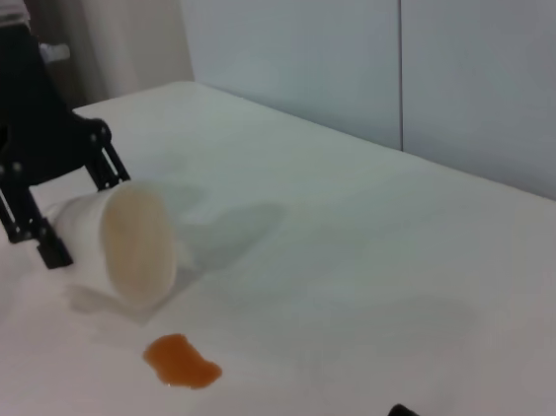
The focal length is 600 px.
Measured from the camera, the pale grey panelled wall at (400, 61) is 54.7 cm away.
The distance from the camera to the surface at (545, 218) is 44.0 cm.
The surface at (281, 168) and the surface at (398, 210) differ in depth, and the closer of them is the surface at (398, 210).
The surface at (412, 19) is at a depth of 51.7 cm.
